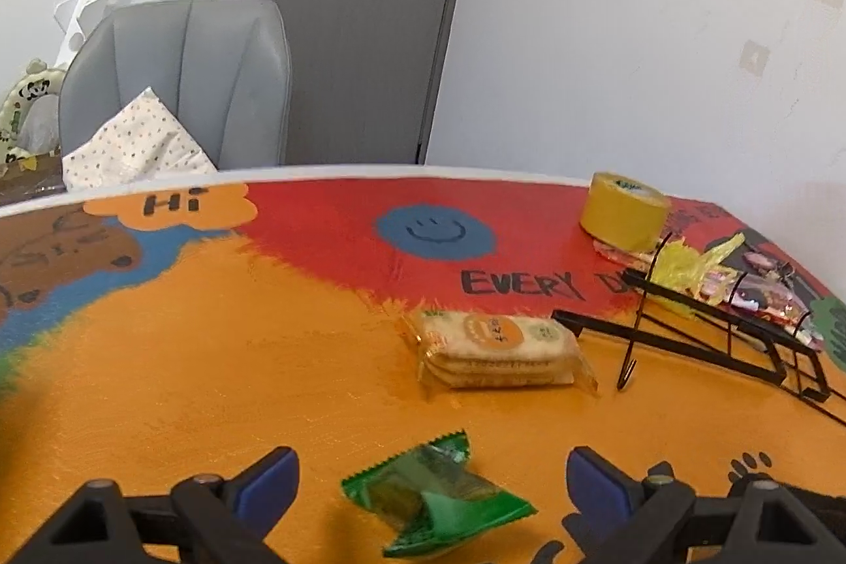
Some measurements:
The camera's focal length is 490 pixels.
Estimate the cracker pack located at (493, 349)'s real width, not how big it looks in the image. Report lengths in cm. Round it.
4 centimeters
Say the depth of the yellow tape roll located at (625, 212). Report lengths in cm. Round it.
40 centimeters
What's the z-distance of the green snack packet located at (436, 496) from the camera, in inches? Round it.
6 inches
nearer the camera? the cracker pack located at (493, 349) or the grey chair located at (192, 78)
The cracker pack
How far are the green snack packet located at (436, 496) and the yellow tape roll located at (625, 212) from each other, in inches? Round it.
13 inches
